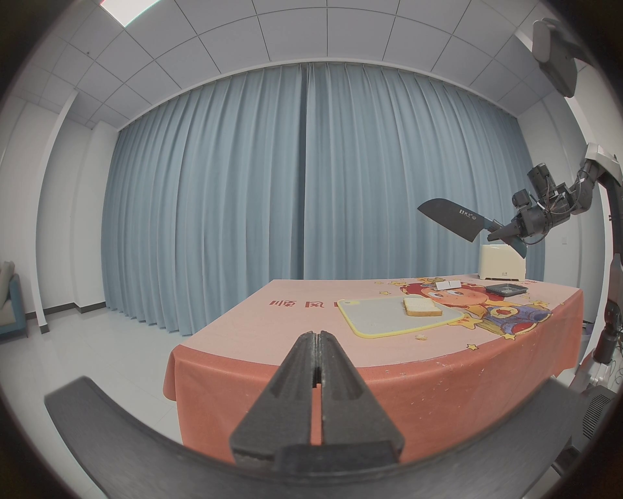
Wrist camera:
Input: Give me the range from the camera to the spot at pixel (188,285). Give it in cm.
Output: 131.8 cm
Input: Along the viewing direction, how far away is the spot at pixel (210,333)? Give it in cm.
Output: 25.5 cm
Input: Can you tell me which is farther away, the spot at pixel (356,163) or the spot at pixel (310,283)?
Output: the spot at pixel (356,163)
Input: How far into the scene is the spot at pixel (448,152), counting from the camera? Give it in cm.
Output: 112.2 cm
Input: camera to the spot at pixel (410,134) distance pls
Give it in cm.
Output: 115.9 cm
Input: If I'm looking through this camera, how far away is the spot at pixel (241,319)? Give it in cm.
Output: 32.6 cm
Input: How far is the spot at pixel (448,152) located from the spot at pixel (210,333)? Give it in cm.
Output: 195.5 cm
